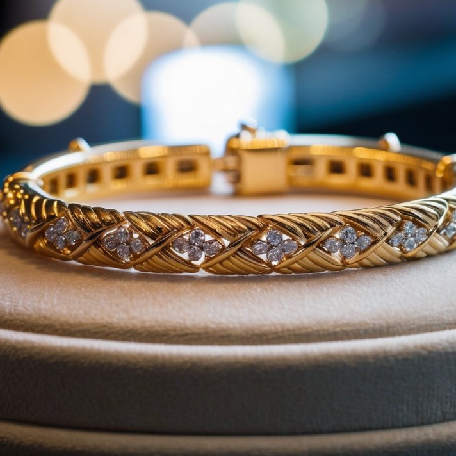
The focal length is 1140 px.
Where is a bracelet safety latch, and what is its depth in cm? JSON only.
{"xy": [256, 161], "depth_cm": 19.7}
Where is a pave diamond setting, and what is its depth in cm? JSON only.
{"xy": [347, 243], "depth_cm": 14.5}
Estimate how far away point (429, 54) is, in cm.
28.7
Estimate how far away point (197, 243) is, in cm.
14.3
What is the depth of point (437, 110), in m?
0.28
